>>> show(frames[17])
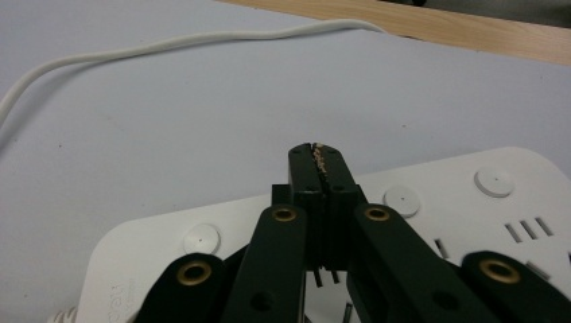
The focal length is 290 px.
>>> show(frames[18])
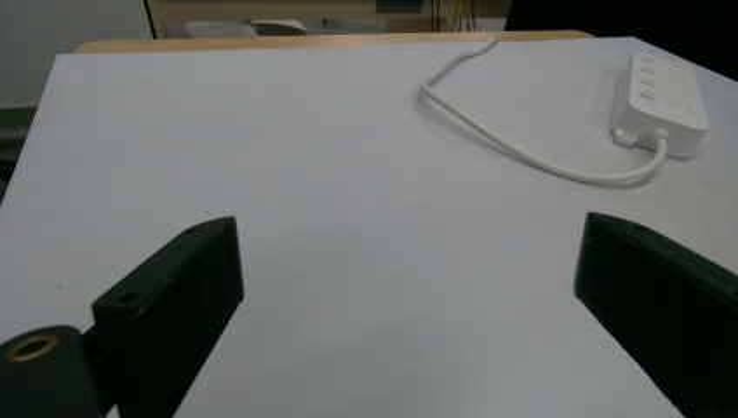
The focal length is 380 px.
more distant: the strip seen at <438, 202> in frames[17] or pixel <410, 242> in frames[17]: The strip seen at <438, 202> in frames[17]
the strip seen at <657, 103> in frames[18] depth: 0.346m
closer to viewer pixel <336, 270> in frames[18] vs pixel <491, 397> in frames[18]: Pixel <491, 397> in frames[18]
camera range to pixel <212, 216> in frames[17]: 0.124m
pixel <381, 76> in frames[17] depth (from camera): 0.224m
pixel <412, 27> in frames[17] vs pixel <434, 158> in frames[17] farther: Pixel <412, 27> in frames[17]
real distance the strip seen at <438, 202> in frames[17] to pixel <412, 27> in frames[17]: 0.242m
